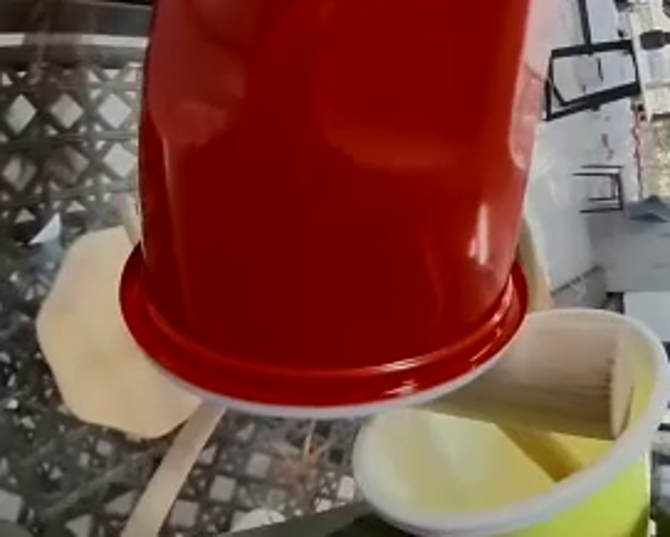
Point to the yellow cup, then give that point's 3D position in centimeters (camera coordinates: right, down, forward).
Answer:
(550, 496), at (3.2, 3.8, 4.8)

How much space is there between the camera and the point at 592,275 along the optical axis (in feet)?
9.680

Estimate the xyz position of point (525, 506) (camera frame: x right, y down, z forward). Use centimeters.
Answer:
(2.8, 4.0, 4.9)

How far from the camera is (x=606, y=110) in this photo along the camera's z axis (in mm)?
2836

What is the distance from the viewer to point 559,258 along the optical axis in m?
2.650

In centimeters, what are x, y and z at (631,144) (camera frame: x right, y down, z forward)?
(261.4, -131.8, 272.5)

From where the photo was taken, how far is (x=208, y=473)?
1.112ft

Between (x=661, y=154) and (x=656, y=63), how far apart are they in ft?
5.115

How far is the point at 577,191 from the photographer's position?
2.948 meters

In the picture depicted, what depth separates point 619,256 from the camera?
2916mm

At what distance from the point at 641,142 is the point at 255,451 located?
4148 millimetres

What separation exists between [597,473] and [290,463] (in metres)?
0.391

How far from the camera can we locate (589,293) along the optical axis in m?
2.866

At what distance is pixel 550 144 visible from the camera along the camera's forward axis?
2681 mm

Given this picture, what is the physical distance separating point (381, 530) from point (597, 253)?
3.945 m

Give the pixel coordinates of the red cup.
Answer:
(352, 63)
